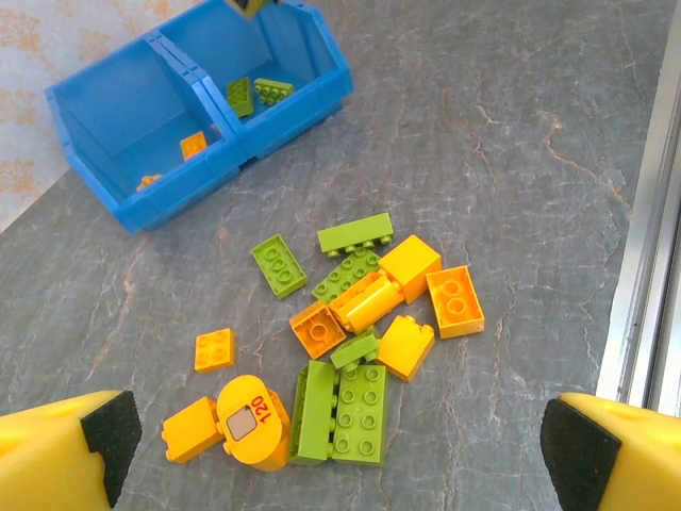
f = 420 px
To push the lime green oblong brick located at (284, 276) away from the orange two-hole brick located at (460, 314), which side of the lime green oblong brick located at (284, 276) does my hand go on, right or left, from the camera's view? right
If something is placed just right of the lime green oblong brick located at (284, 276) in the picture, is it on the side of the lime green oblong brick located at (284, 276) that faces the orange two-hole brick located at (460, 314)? yes
